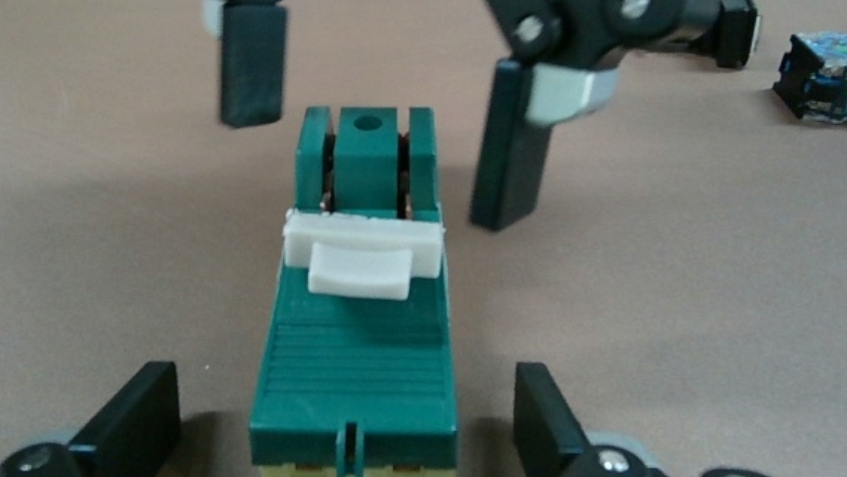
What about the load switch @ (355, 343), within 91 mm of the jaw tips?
yes

